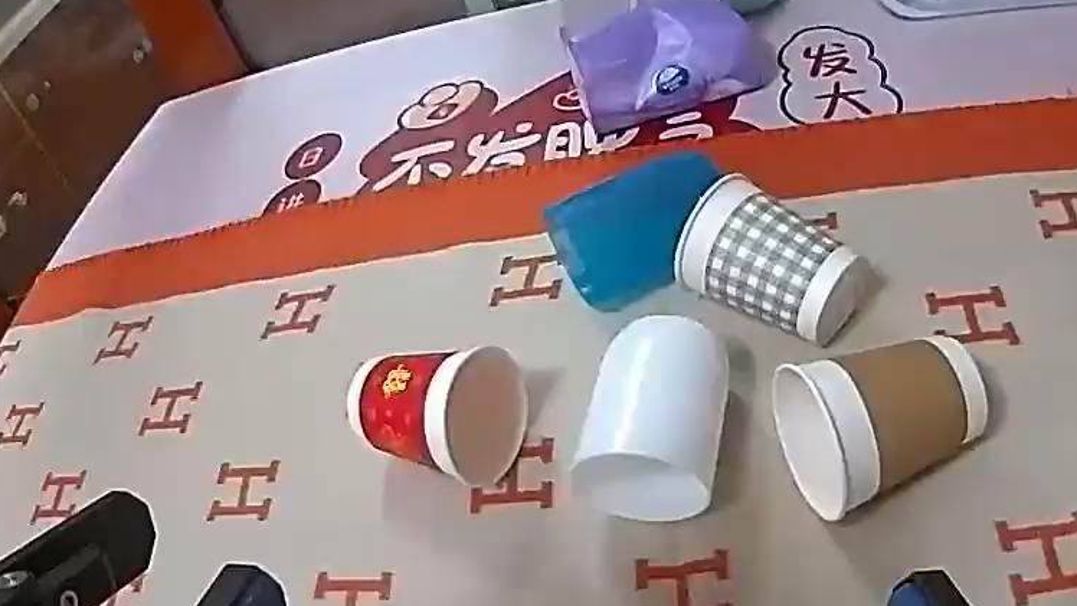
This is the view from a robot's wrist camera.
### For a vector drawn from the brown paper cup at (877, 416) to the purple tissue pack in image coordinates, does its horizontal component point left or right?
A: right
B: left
B

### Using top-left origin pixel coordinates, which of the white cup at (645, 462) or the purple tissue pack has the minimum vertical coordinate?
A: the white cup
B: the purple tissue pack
B

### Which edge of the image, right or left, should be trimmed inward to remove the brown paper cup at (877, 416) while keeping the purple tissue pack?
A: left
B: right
B

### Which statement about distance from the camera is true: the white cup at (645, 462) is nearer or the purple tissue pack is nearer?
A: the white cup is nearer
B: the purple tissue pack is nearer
A

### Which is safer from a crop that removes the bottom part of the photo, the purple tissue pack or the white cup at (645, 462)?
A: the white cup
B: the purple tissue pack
B

